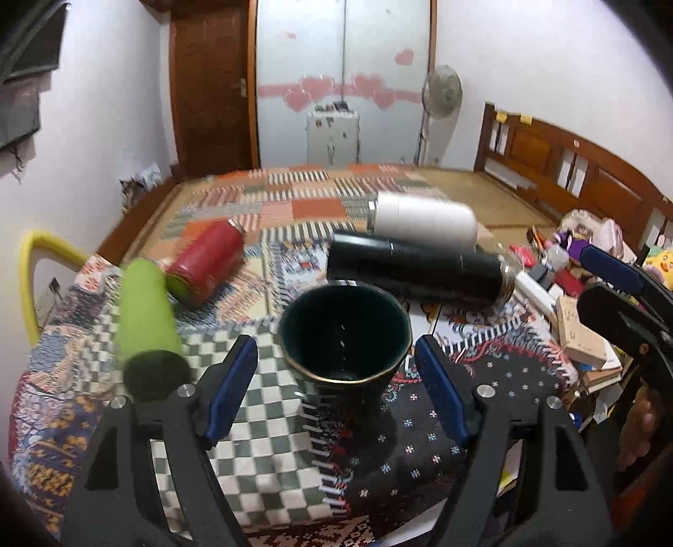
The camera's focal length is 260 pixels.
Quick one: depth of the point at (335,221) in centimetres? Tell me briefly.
The depth is 82 cm.
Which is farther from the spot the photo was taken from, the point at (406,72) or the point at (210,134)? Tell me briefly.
Looks like the point at (210,134).
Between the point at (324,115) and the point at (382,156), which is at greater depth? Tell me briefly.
The point at (382,156) is the farther one.
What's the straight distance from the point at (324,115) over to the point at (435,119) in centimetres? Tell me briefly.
Estimated: 95 cm.
